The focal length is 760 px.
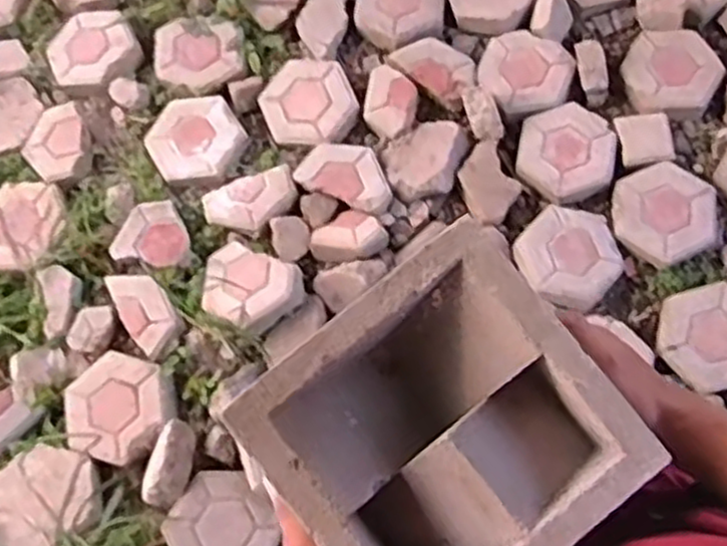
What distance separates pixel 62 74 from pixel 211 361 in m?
0.79

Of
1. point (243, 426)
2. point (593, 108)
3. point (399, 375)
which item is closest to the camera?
point (243, 426)

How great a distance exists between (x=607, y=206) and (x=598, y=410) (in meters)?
1.18

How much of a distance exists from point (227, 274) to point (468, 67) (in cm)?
68.1

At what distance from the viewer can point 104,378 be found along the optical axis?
1553mm

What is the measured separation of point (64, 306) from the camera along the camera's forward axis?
63.46 inches

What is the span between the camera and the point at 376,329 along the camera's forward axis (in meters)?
0.48

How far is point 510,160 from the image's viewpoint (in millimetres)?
1632

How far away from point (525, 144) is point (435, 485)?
4.033 feet

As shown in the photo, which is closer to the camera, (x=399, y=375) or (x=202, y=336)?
(x=399, y=375)

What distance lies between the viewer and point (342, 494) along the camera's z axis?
1.541ft

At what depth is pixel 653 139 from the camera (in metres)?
1.56

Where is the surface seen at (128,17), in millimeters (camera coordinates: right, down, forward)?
(-545, -599, 1834)

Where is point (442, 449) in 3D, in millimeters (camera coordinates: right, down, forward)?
(50, 109, 472)

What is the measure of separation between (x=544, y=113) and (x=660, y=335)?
52.8 cm

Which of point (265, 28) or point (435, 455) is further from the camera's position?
point (265, 28)

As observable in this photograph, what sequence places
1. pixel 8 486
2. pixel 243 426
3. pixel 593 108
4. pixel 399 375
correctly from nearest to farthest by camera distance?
1. pixel 243 426
2. pixel 399 375
3. pixel 8 486
4. pixel 593 108

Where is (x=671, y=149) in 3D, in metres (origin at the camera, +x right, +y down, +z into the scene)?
(0.649, -0.261, 1.557)

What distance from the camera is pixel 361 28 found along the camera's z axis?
1.73 metres

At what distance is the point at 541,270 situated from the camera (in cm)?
151.2

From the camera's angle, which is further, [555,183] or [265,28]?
[265,28]

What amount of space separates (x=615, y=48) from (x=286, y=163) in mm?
786

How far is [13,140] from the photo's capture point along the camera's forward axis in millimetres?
1772
